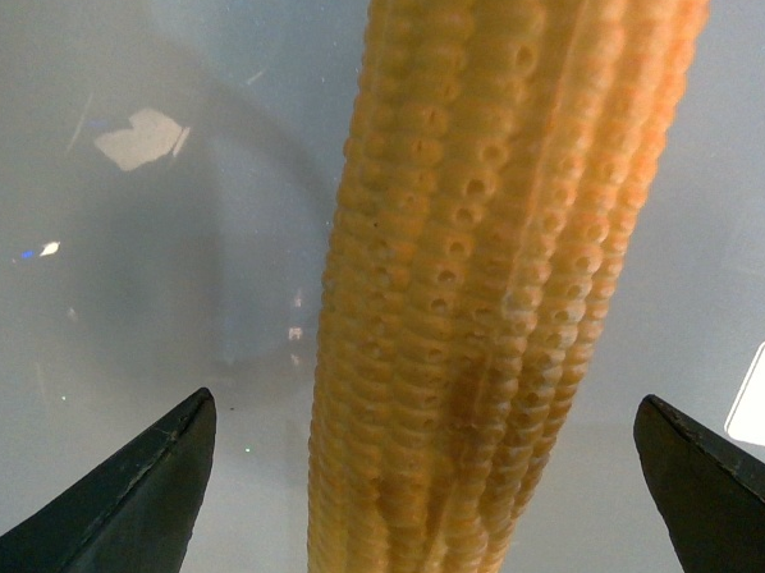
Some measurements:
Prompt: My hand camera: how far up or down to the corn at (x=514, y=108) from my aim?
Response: Up by 2.3 inches.

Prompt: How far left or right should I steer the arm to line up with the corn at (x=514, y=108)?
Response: Right by 0.4 inches.

